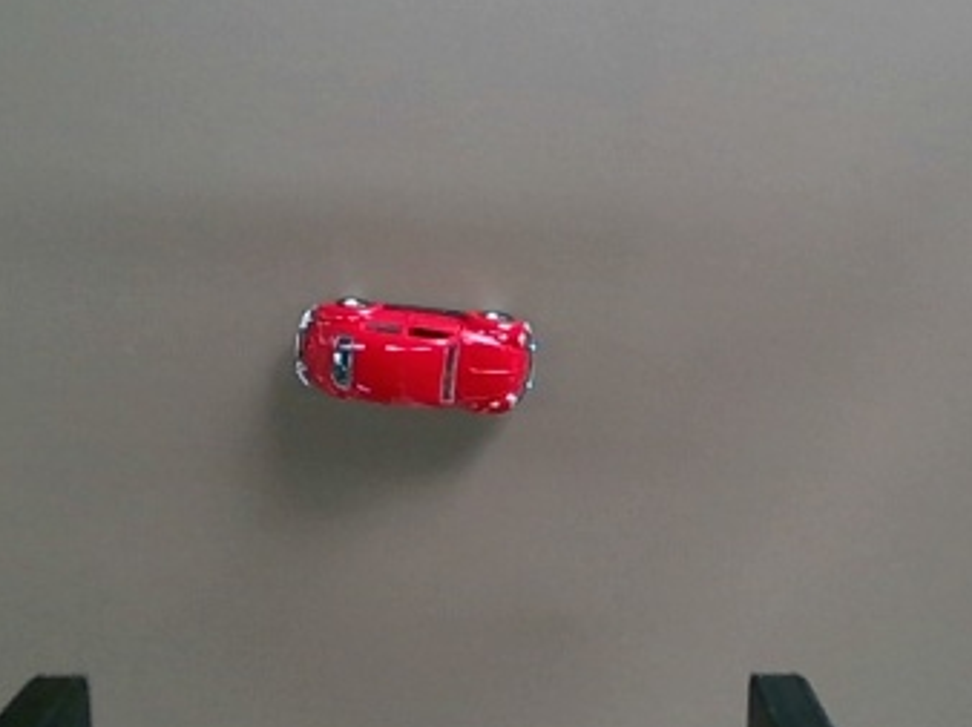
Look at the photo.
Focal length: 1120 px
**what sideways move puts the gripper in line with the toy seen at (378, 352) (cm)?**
left 4.2

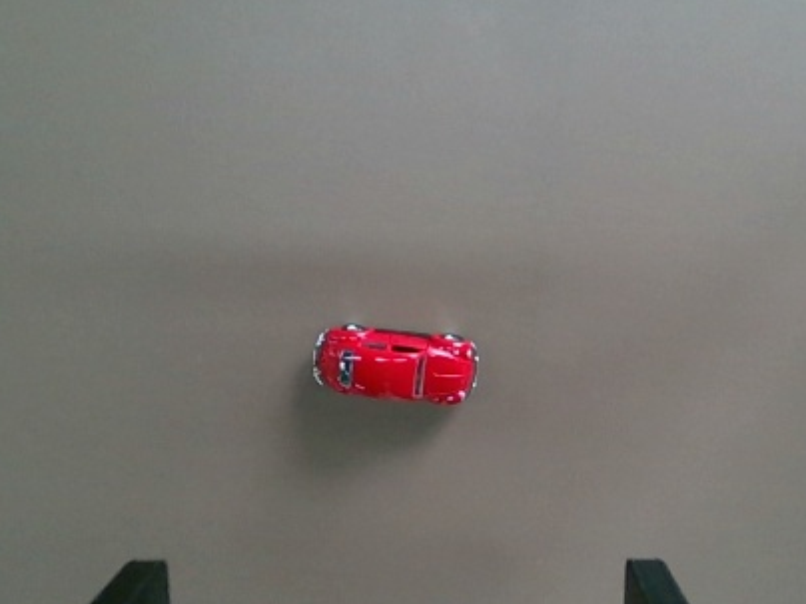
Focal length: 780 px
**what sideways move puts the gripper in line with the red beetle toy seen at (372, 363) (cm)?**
left 4.0

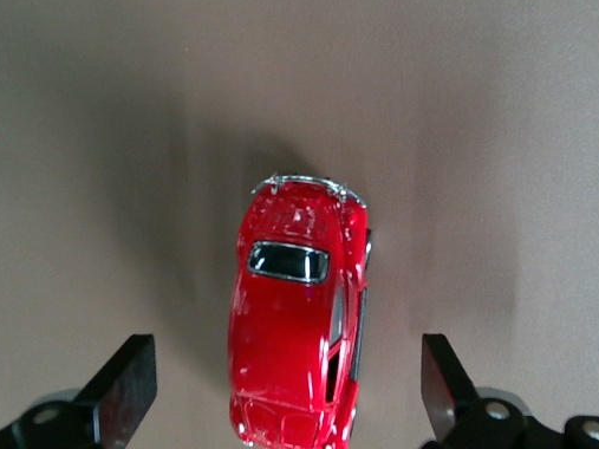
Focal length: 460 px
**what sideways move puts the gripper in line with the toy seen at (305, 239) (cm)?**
right 0.7

